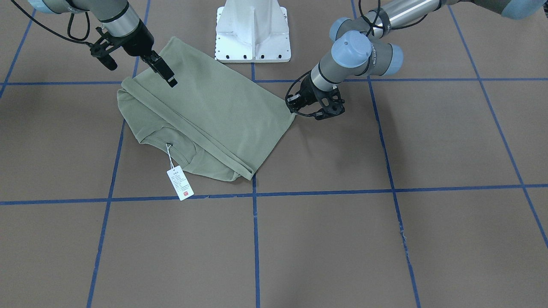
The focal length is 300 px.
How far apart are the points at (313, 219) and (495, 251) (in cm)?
49.7
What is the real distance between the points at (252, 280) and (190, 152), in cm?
40.0
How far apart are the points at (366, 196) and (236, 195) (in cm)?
37.2
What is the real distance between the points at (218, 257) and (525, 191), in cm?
91.1
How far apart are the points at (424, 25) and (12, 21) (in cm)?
152.8
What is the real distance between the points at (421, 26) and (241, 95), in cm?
76.2
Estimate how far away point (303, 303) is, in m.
0.723
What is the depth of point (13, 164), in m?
0.842
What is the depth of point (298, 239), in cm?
78.7
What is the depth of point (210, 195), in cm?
82.8
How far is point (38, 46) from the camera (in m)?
1.018
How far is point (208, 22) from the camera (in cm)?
110.5
